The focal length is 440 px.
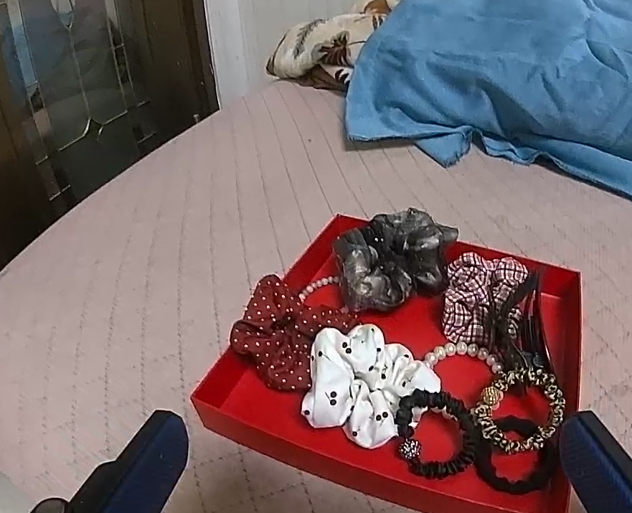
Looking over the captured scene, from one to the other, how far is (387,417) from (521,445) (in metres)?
0.089

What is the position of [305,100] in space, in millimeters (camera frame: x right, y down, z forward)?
(-25, -290, 783)

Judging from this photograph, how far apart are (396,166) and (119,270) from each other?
1.209ft

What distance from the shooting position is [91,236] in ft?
1.698

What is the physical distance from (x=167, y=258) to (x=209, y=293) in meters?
0.085

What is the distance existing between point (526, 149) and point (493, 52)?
0.521ft

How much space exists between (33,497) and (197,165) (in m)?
0.499

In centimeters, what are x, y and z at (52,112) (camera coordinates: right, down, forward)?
(-58.9, -32.2, 81.2)

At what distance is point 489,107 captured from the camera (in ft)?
1.935

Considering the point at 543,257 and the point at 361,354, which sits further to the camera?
the point at 543,257

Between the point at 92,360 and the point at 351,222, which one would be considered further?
the point at 351,222

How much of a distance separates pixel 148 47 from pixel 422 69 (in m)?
0.736

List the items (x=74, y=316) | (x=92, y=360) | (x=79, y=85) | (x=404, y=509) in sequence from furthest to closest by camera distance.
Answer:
(x=79, y=85)
(x=74, y=316)
(x=92, y=360)
(x=404, y=509)

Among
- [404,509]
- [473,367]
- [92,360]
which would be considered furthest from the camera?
[92,360]

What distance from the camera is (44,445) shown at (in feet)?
0.926

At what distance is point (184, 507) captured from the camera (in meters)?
0.239

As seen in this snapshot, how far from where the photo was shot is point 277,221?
489mm

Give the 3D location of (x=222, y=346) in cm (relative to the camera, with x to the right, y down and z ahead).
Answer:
(-7.6, 7.1, 34.4)

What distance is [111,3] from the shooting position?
2.748ft

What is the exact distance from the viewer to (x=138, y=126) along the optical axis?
104.2 cm

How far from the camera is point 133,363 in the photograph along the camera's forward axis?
0.337m

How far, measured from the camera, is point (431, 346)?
0.323 meters

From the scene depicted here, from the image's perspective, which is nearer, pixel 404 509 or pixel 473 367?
pixel 404 509
